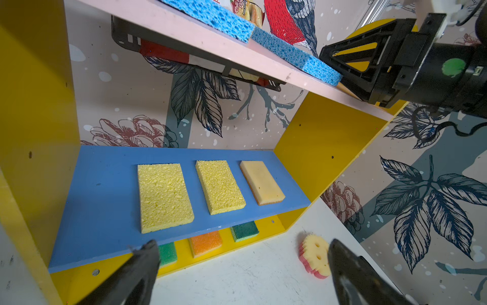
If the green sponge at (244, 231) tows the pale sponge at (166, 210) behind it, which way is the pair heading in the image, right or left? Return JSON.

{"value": "right"}

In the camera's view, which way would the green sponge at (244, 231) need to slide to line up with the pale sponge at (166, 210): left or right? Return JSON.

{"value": "left"}

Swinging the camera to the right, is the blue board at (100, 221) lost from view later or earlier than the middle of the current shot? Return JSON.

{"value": "earlier"}

